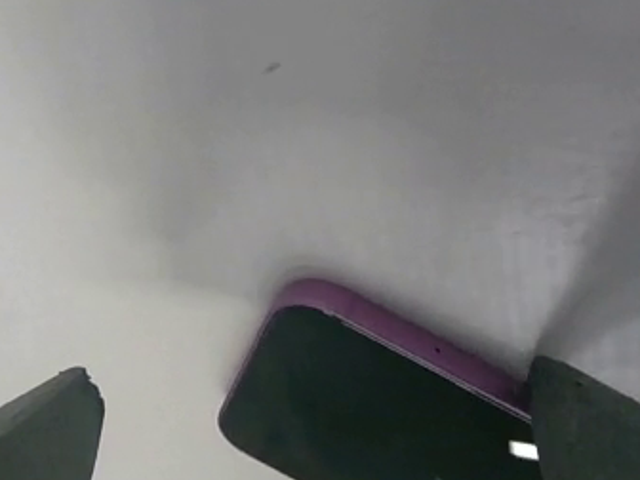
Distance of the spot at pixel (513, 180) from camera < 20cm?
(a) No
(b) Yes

(b) Yes

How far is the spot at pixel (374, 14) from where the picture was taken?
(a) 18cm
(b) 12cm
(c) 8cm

(b) 12cm

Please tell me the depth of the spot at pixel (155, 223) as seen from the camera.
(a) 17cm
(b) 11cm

(a) 17cm

